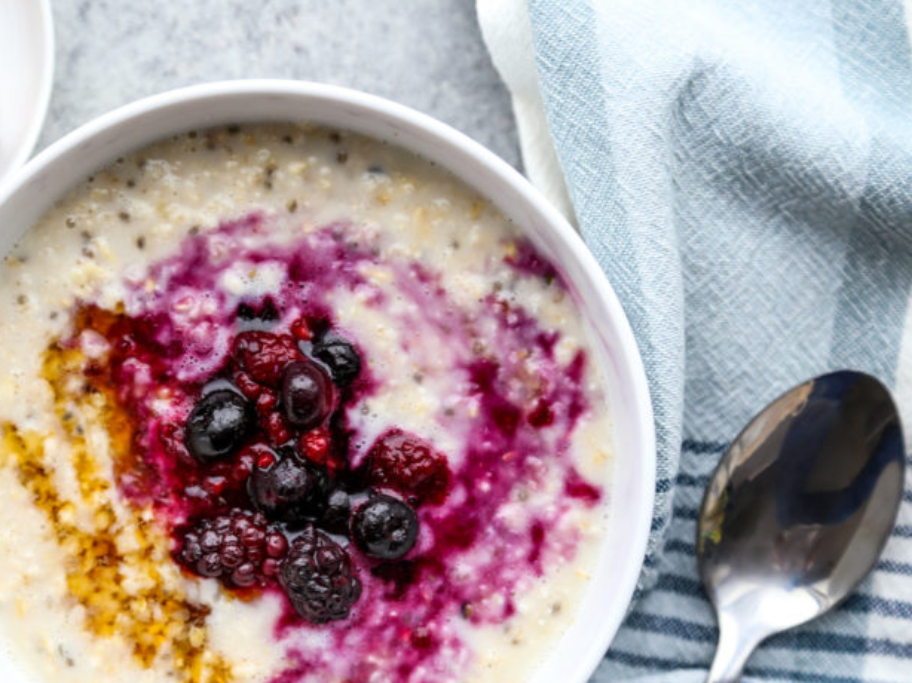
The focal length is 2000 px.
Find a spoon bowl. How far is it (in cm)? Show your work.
Pixel: (802, 504)
Edge pixels: (733, 624), (869, 376)
Span in the image = √((869 - 733)² + (624 - 376)²) = 283 px
True span ≈ 6.3 cm
Depth = focal length · true span / span in the image = 2000 · 6.3 / 283 = 44.5 cm
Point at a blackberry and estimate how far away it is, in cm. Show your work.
Pixel: (233, 548)
Edge pixels: (181, 544), (285, 553)
Span in the image = √((285 - 181)² + (553 - 544)²) = 104 px
True span ≈ 2.2 cm
Depth = focal length · true span / span in the image = 2000 · 2.2 / 104 = 42.3 cm
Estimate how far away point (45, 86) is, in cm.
45.7
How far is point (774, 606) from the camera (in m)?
0.447
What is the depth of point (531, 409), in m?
0.410
